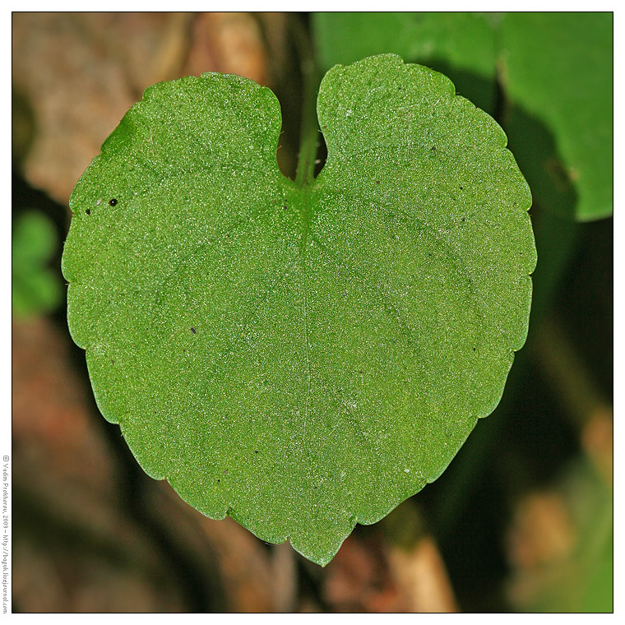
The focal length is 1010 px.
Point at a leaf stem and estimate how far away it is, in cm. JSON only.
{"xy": [307, 108], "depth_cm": 8.1}
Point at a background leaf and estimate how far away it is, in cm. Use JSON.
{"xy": [567, 94], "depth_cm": 8.1}
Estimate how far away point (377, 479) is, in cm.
6.5
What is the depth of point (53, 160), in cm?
8.9
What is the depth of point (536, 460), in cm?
9.1
